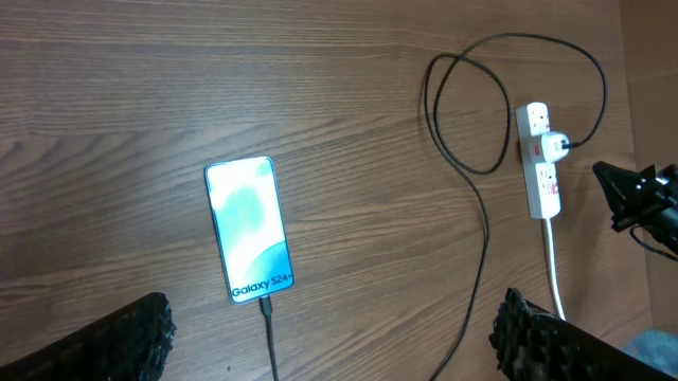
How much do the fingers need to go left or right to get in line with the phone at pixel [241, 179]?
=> 11.2 centimeters left or so.
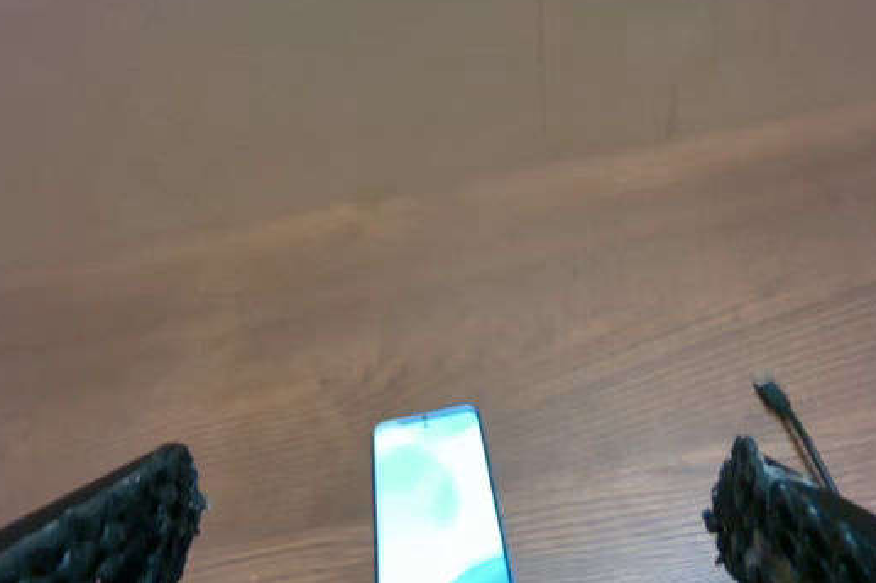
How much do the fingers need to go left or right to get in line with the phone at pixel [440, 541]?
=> 1.5 centimeters left or so.
